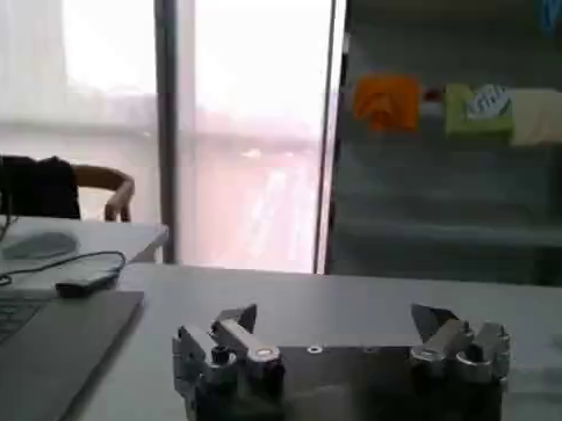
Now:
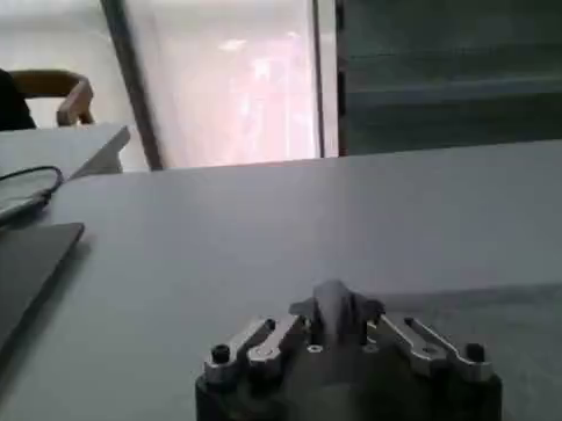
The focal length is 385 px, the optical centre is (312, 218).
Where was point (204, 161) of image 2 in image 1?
[212, 257]
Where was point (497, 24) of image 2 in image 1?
[467, 182]
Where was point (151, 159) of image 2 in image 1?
[165, 248]
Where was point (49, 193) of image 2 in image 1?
[118, 270]
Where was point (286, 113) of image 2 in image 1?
[289, 226]
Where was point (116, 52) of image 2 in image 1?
[159, 160]
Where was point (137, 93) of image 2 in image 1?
[168, 193]
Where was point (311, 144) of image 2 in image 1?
[308, 255]
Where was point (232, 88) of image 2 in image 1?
[248, 200]
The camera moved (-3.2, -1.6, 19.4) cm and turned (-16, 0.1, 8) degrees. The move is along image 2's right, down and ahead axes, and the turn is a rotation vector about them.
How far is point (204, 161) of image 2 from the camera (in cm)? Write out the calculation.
In image 1: (212, 257)
Lens distortion: small
Without the rotation = (212, 257) rotated by (16, -0.1, -8) degrees = (210, 163)
Disparity in x = 210 − 204 = 6 px, too small to triangulate
Depth ≈ 164.0 cm
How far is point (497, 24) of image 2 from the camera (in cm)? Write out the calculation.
In image 1: (467, 182)
Lens distortion: small
Without the rotation = (467, 182) rotated by (16, -0.1, -8) degrees = (463, 44)
Disparity in x = 463 − 497 = -34 px
Pixels from centre = 463 − 312 = 151 px
Depth = (focal length × move right − pixels from centre × move ahead) / disparity = (385 × (-3.2) − 151 × 19.4) / (-34) = (-1232 − 2929.4) / (-34) = -4161.4 / (-34) = 122.4 cm
